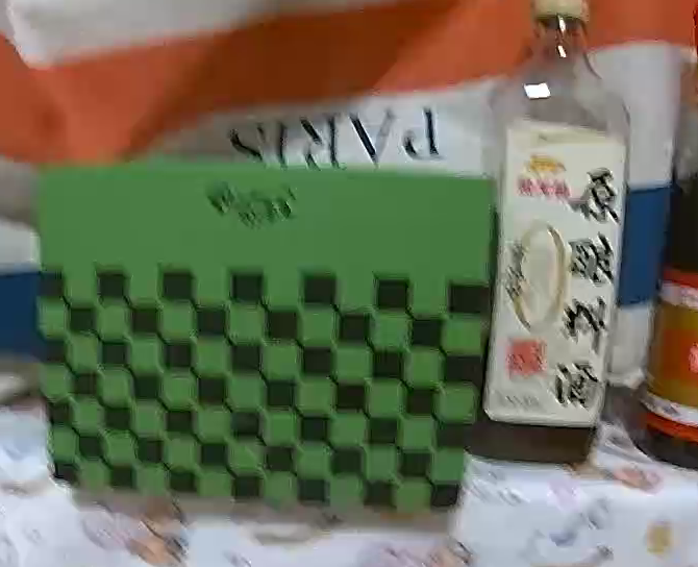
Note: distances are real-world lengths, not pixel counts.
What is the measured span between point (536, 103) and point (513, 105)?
0.43 inches

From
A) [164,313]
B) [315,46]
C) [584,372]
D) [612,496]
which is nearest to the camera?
[164,313]

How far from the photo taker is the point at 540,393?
0.290m

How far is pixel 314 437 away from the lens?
23.9cm

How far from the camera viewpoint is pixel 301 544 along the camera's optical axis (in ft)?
0.866

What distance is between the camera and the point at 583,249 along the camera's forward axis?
0.282 meters

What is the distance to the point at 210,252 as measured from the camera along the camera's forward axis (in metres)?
0.230

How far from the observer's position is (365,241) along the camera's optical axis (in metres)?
0.230

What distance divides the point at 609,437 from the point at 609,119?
0.570ft

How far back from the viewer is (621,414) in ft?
1.120

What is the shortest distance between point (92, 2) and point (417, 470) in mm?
272

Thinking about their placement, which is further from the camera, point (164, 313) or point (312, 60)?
point (312, 60)

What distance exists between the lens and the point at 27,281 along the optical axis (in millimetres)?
313

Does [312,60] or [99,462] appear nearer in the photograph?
[99,462]

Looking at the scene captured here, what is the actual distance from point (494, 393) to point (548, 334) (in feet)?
0.125

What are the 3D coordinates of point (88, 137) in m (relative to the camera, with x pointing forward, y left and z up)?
(0.303, 0.131, 0.079)

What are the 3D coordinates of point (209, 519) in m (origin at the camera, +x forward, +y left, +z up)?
(0.264, 0.062, -0.103)
